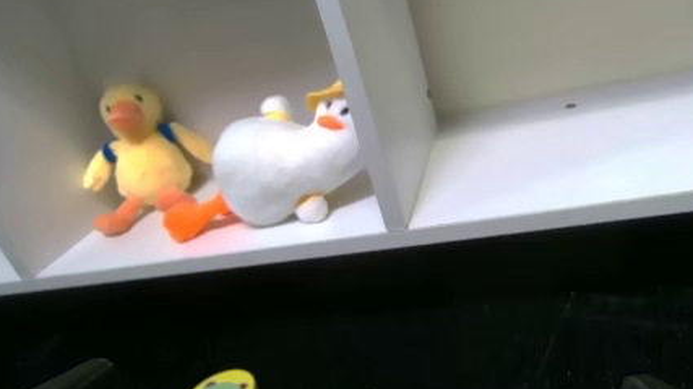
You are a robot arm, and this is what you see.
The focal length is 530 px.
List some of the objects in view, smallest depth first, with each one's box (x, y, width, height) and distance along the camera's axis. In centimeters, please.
1. white plush duck: [166, 81, 196, 161]; 35.2 cm
2. yellow plush duck: [83, 84, 130, 151]; 46.0 cm

